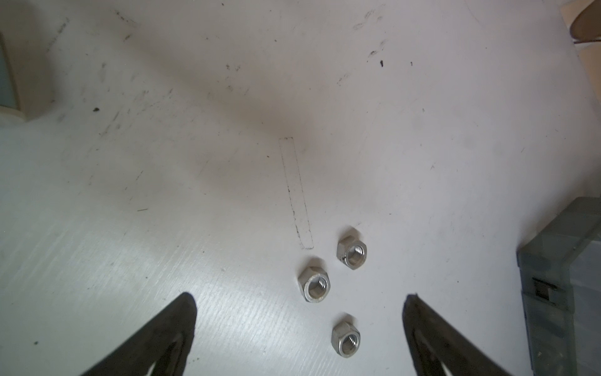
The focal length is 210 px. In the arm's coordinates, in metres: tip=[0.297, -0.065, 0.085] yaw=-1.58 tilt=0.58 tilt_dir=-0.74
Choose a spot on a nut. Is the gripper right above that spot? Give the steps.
Nut: pixel (314, 281)
Spot straight below the gripper: (258, 252)
Error right in the picture: about 0.046 m
Error up in the picture: about -0.028 m
Picture right, in the arm's axes = (cos(yaw), sin(yaw)) = (cos(-1.58), sin(-1.58)) = (-0.009, -1.000)
Picture up, in the arm's axes = (-sin(yaw), cos(yaw)) = (1.000, -0.009)
Move = error right * picture right + error up * picture up = 0.046 * (-0.009, -1.000) + (-0.028) * (1.000, -0.009) = (-0.028, -0.046) m
New position = tip + move = (0.297, -0.065) + (-0.028, -0.046) = (0.269, -0.111) m
Length of the move = sqrt((-0.028)^2 + (-0.046)^2) = 0.054 m
Lined up (within 0.02 m)? 0.054 >= 0.02, so no
